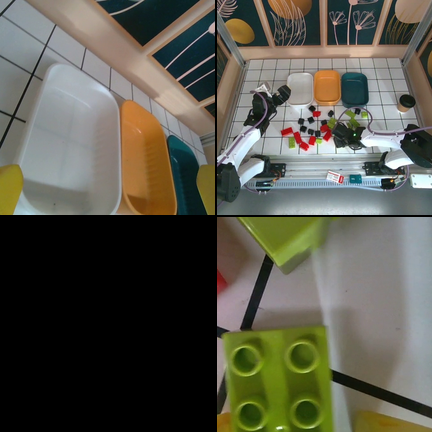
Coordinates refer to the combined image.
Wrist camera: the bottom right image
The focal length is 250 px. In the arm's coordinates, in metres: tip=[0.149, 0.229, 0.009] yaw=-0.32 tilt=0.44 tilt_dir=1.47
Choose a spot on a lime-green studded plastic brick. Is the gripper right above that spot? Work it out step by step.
Lime-green studded plastic brick: at (278, 406)
Spot straight below the gripper: (296, 425)
Offset right in the picture ≈ -0.004 m
Offset up in the picture ≈ 0.011 m
Picture right, in the arm's axes = (cos(yaw), sin(yaw)) = (cos(-0.32), sin(-0.32)) = (0.949, -0.315)
Picture up, in the arm's axes = (-sin(yaw), cos(yaw)) = (0.315, 0.949)
Move = offset right · picture right + offset up · picture up = -0.004 · (0.949, -0.315) + 0.011 · (0.315, 0.949) = (0.000, 0.012) m
Goal = tip + move = (0.149, 0.229) + (0.000, 0.012) = (0.149, 0.241) m
Distance to move = √(0.000² + 0.012²) = 0.012 m
Lined up (within 0.02 m)? 0.012 < 0.02, so yes
